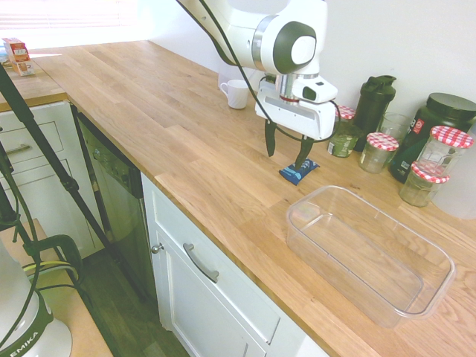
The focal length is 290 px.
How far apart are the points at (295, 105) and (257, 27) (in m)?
0.187
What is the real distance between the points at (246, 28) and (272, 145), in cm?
29.3
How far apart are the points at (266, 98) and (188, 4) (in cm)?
29.6
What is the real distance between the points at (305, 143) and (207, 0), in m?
0.338
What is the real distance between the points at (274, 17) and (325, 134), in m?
0.240
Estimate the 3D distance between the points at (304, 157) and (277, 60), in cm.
25.4
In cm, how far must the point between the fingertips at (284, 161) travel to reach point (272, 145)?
4.9
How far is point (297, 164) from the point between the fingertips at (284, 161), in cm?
5.2
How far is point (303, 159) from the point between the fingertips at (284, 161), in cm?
5.8
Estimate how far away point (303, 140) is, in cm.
63.9
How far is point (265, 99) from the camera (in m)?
0.681
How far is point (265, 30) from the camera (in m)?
0.481
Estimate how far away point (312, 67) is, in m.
0.567
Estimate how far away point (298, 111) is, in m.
0.620
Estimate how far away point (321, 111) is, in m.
0.568
